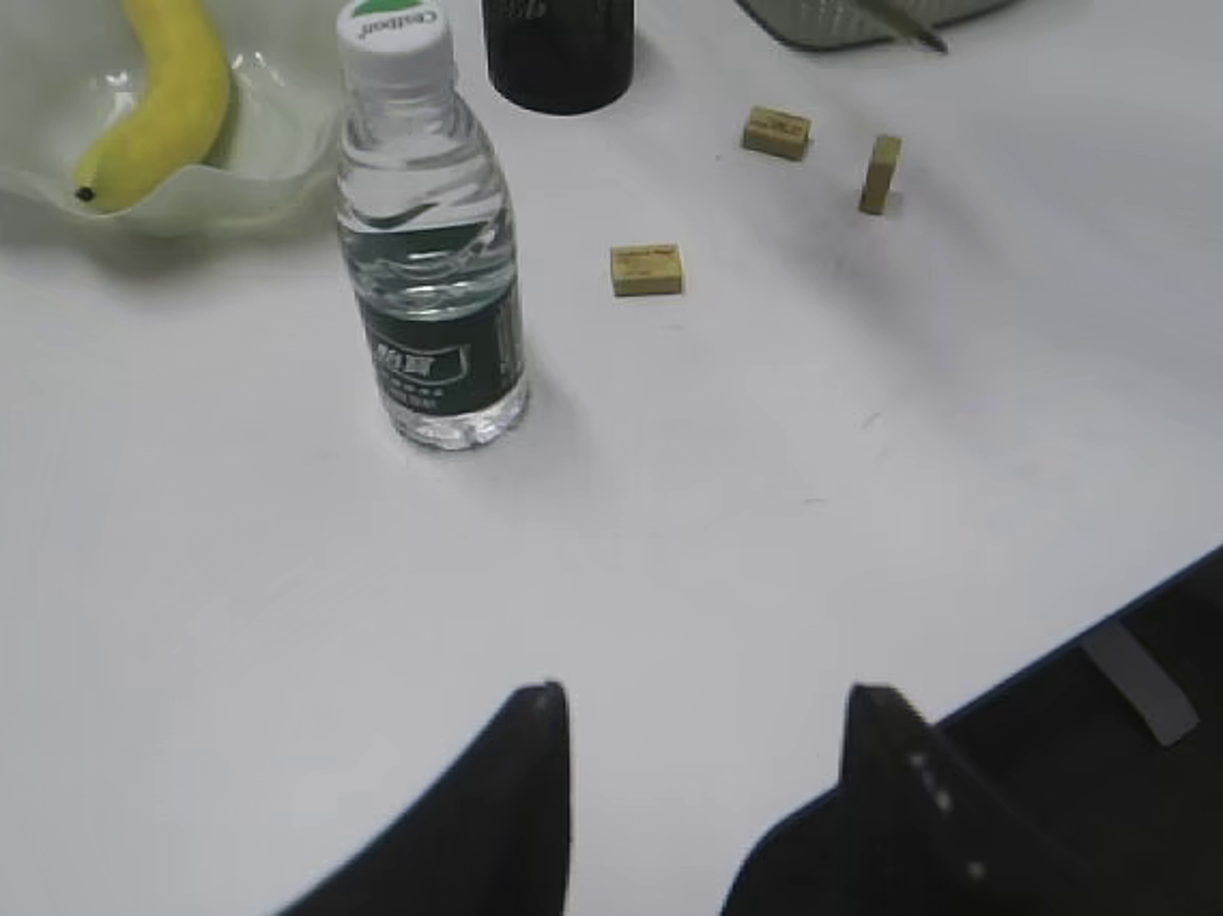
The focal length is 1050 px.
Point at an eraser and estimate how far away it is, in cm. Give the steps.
Position in the image: (643, 267)
Opposite edges: (611, 272), (681, 269)
Apparent span = sqrt((681 - 611)**2 + (272 - 269)**2) = 70 px
True span ~ 3.2 cm
Distance from the camera = focal length * true span / apparent span = 1050 * 3.2 / 70 = 48.0 cm
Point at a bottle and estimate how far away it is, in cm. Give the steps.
Position in the image: (435, 259)
Opposite edges: (337, 231), (513, 216)
Apparent span = sqrt((513 - 337)**2 + (231 - 216)**2) = 177 px
True span ~ 5.7 cm
Distance from the camera = focal length * true span / apparent span = 1050 * 5.7 / 177 = 33.8 cm
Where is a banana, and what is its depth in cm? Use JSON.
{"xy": [168, 97], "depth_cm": 48.0}
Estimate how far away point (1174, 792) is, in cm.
109.5
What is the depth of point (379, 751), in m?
0.353
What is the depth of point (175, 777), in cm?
34.4
